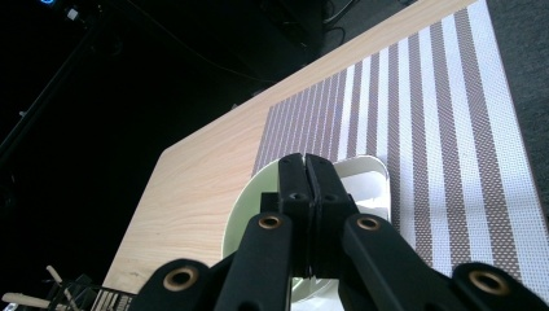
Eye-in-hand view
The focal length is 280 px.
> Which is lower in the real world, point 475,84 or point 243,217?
point 475,84
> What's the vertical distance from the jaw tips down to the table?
13.8cm
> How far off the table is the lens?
20.6cm
